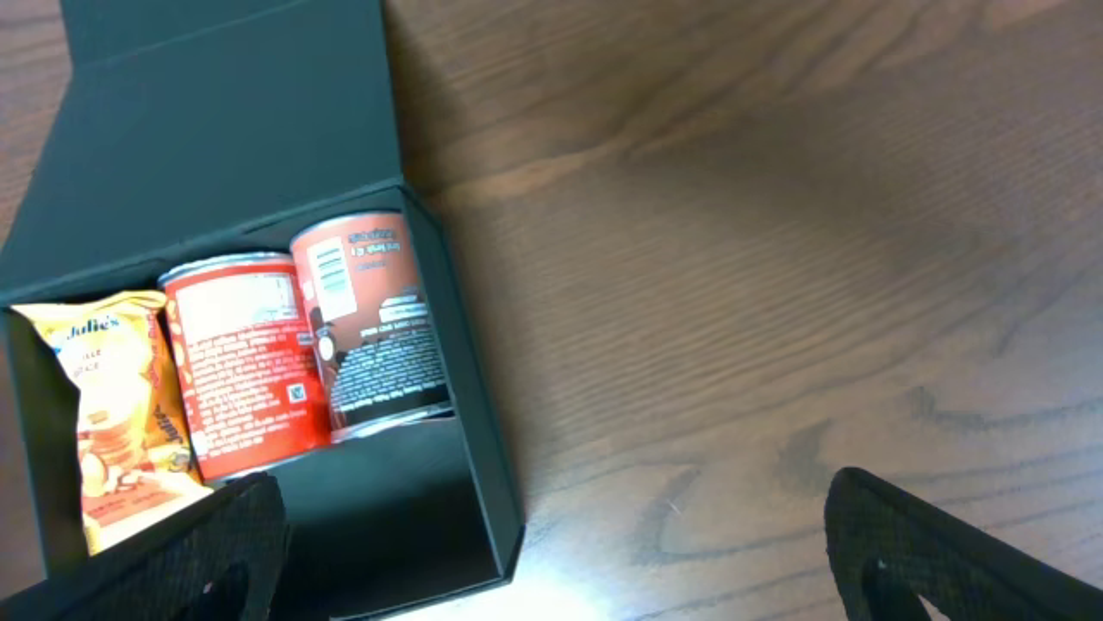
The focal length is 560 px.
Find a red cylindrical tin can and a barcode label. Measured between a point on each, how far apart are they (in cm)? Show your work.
Red cylindrical tin can: pixel (238, 328), depth: about 26.0 cm
Barcode label: pixel (335, 292), depth: about 25.8 cm
Gap across the image: about 4.9 cm
Depth gap = 26.0 - 25.8 = 0.2 cm
Distance = sqrt(gap across the image^2 + depth gap^2) = sqrt(4.9^2 + 0.2^2) = 4.9 cm
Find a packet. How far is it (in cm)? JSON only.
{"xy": [140, 475], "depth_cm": 24.7}
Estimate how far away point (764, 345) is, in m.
0.319
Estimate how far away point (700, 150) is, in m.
0.333
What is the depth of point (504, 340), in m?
0.325
